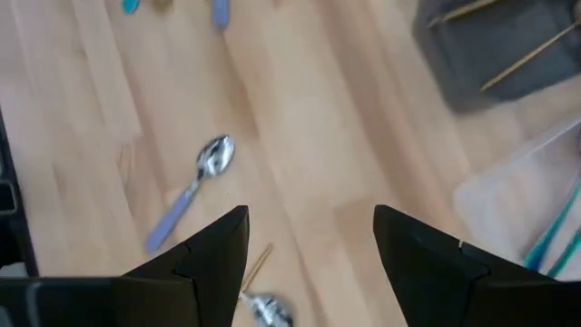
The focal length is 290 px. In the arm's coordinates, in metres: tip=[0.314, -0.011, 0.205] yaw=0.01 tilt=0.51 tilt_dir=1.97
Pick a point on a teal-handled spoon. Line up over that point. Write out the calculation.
Teal-handled spoon: at (553, 228)
Where the gripper would land: (337, 203)
Offset right in the image ≈ 0.209 m
Offset up in the image ≈ -0.023 m
Image right, in the arm's axes = (cos(yaw), sin(yaw)) = (cos(0.01), sin(0.01)) = (1.000, 0.010)
Image up, in the arm's axes = (-sin(yaw), cos(yaw)) = (-0.010, 1.000)
Move = offset right × image right + offset up × image up = 0.209 × (1.000, 0.010) + (-0.023) × (-0.010, 1.000) = (0.209, -0.021) m
Target = tip + move = (0.314, -0.011) + (0.209, -0.021) = (0.523, -0.032) m
Distance to move = √(0.209² + (-0.021)²) = 0.210 m
Lined up before the move (within 0.02 m)? 0.210 ≥ 0.02, so no
